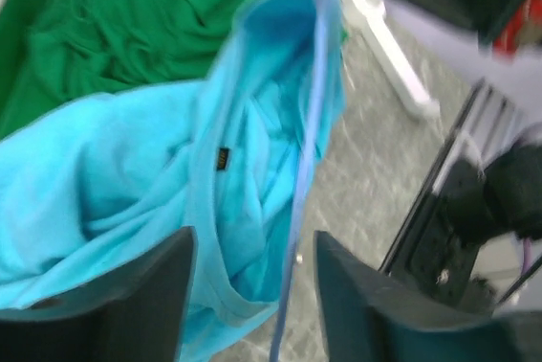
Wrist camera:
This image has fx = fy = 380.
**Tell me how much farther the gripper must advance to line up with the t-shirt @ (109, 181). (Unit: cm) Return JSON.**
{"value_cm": 7}

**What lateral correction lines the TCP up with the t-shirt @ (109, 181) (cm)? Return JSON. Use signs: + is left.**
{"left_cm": 10}

